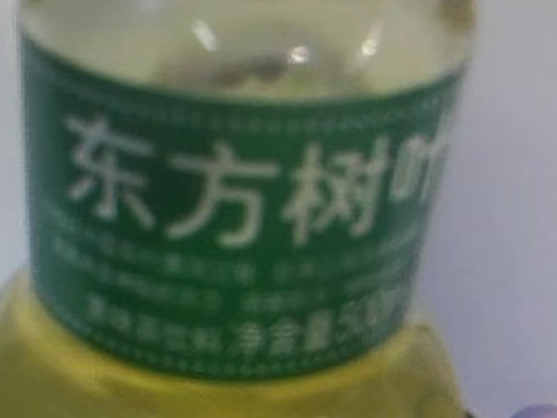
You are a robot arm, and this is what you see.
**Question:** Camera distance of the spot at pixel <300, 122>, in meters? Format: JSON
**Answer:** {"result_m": 0.284}

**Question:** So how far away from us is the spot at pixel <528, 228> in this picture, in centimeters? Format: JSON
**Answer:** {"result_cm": 28.3}

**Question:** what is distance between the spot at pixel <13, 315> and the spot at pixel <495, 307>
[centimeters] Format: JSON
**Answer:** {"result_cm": 15.5}

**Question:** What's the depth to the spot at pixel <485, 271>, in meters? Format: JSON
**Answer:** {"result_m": 0.276}

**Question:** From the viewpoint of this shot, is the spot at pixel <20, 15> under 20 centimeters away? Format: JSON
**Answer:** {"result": false}

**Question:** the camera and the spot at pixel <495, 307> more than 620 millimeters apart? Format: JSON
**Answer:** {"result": false}

